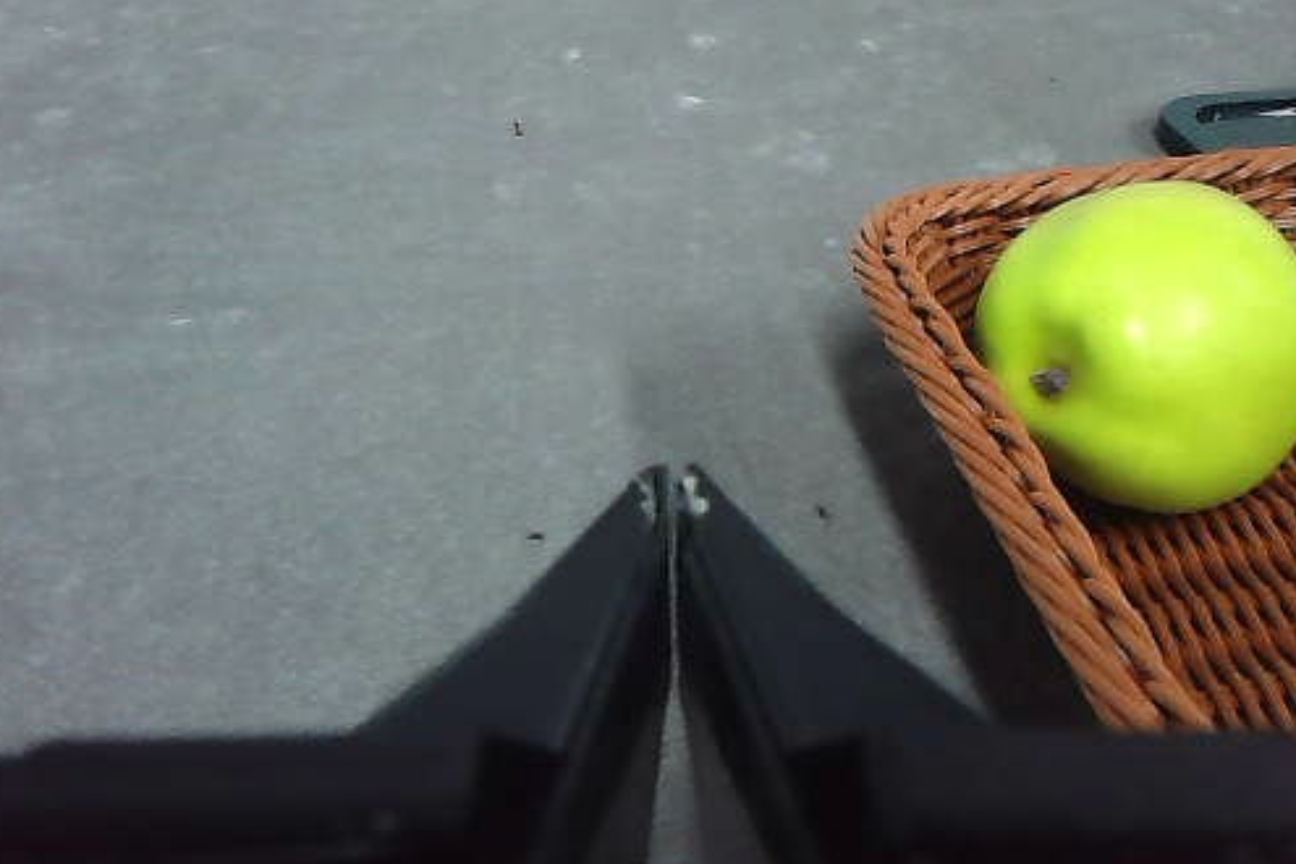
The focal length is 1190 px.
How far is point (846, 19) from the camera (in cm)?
60.4
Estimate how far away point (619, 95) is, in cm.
53.7
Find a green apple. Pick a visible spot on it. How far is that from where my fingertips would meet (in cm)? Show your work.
Where the fingertips would meet: at (671, 506), depth ≈ 13.3 cm
Green apple: at (1150, 346), depth ≈ 24.1 cm
Ahead = object depth − fingertip depth = 24.1 − 13.3 = 10.8 cm
Right of the fingertips ≈ 9.7 cm
Down from the fingertips ≈ -1.1 cm
Straight-line distance = √(ahead² + right² + down²) = √(10.8² + 9.7² + (-1.1)²) = 14.6 cm
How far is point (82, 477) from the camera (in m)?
0.329
